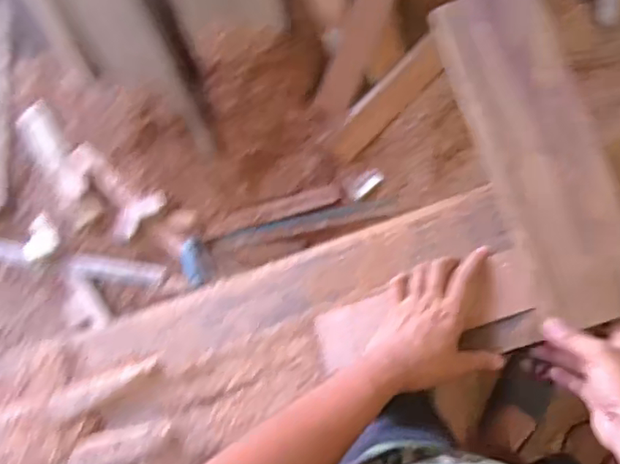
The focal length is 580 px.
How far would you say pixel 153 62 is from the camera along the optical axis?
1.232 m

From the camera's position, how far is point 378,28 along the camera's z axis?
116.1 centimetres

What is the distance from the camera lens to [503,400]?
1241 mm

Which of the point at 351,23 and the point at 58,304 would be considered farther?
the point at 58,304

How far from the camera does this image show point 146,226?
1445 mm

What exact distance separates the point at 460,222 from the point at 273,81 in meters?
0.688

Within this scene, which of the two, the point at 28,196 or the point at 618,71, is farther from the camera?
the point at 28,196

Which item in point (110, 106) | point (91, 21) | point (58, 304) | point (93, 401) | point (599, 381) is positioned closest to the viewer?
point (599, 381)

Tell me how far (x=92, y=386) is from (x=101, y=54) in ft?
2.457

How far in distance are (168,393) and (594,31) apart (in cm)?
98.0

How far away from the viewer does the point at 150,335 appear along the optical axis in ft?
2.624

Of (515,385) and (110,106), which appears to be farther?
(110,106)

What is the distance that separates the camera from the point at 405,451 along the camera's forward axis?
0.544m

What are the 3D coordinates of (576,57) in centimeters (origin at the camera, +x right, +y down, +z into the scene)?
(53.8, -35.4, 108.2)

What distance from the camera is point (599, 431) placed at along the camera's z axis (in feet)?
1.674

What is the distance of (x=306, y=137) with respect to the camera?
4.233 ft

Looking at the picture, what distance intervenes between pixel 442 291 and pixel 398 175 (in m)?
0.687

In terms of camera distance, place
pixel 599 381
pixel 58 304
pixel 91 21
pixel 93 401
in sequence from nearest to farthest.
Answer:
pixel 599 381 < pixel 93 401 < pixel 91 21 < pixel 58 304

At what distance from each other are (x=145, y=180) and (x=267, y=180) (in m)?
0.309

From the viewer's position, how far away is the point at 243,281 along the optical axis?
2.510 ft

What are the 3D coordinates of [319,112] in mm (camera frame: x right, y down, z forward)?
(26, -262, 1262)

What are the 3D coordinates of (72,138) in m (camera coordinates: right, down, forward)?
(-0.565, -0.231, 1.517)

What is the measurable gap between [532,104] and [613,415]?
32.3cm
